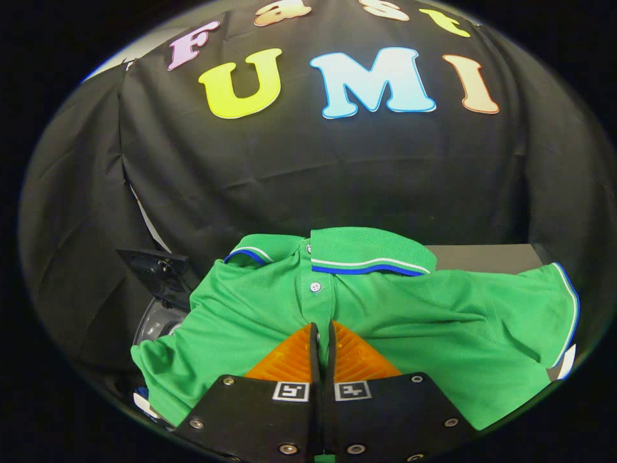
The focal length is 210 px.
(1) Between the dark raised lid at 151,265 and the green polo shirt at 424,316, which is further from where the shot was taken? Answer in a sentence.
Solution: Between the green polo shirt at 424,316 and the dark raised lid at 151,265, the greater distance from the camera belongs to the dark raised lid.
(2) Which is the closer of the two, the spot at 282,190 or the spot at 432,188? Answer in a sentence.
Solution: Between the spot at 282,190 and the spot at 432,188, the lens is nearest to the spot at 432,188.
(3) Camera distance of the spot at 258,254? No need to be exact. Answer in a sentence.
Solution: The estimated depth of the spot at 258,254 from the camera is 19cm.
